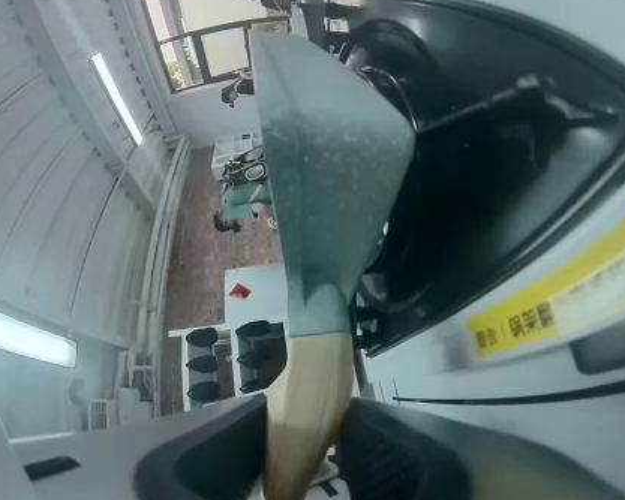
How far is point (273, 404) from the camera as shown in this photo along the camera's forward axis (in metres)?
0.08

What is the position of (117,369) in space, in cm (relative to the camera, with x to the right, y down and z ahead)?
(-185.4, 105.7, 151.8)

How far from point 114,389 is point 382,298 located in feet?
8.21

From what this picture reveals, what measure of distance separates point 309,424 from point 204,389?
1739 millimetres

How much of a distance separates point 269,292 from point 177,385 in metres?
1.46

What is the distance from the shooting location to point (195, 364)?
1.43m

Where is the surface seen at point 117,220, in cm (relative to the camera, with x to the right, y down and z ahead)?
(-218.5, -41.0, 209.1)

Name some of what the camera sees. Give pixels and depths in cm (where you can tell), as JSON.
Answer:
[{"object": "pan", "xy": [325, 163]}, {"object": "handle", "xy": [303, 433], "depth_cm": 7.3}]

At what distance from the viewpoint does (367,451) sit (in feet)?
0.21

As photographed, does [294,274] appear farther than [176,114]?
No

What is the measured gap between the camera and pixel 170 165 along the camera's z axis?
323.1cm

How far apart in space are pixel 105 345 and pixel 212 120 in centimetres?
355.3

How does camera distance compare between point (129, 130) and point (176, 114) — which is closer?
point (129, 130)

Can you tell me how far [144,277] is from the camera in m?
2.11

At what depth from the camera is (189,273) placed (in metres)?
2.54

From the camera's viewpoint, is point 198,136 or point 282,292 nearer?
point 282,292

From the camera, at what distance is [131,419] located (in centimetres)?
129.9

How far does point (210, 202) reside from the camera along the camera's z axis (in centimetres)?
310.0
